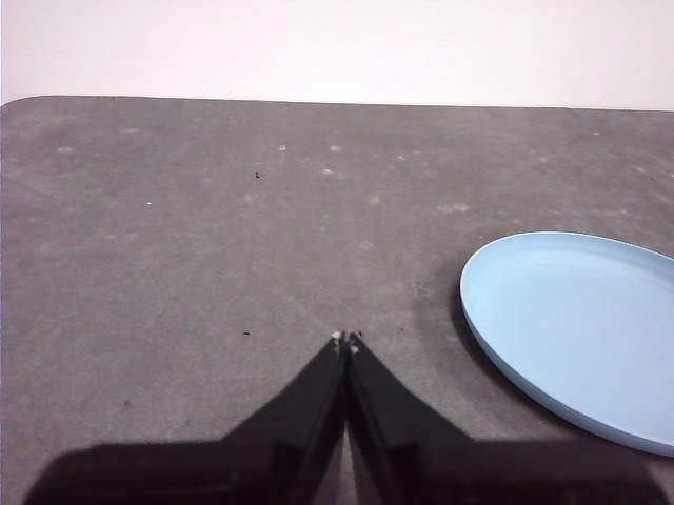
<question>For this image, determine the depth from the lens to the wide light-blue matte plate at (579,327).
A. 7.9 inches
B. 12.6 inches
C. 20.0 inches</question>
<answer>B</answer>
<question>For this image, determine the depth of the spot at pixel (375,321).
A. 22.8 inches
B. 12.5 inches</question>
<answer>B</answer>
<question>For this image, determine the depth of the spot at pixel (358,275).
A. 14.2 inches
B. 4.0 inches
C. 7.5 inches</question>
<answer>A</answer>
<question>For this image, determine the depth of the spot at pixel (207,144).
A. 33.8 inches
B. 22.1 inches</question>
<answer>B</answer>
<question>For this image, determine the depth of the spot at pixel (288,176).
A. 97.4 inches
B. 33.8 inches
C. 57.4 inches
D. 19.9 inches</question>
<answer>D</answer>
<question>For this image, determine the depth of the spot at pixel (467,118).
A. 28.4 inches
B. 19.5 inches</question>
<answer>A</answer>
